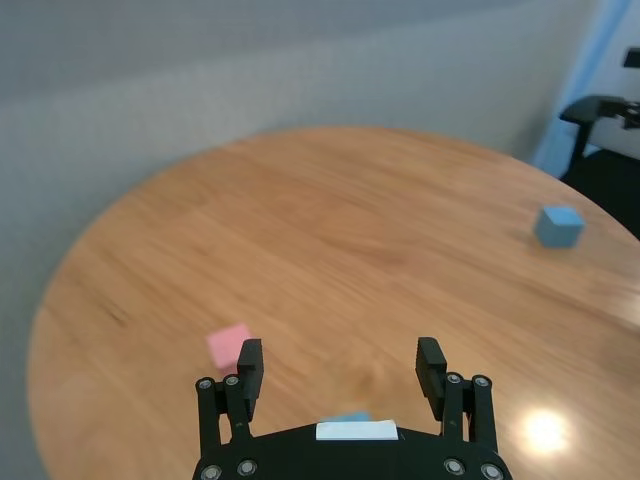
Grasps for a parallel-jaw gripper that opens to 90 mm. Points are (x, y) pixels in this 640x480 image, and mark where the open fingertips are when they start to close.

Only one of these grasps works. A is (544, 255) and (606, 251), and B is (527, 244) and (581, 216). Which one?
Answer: B

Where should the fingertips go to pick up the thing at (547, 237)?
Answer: [[522, 219], [592, 240]]

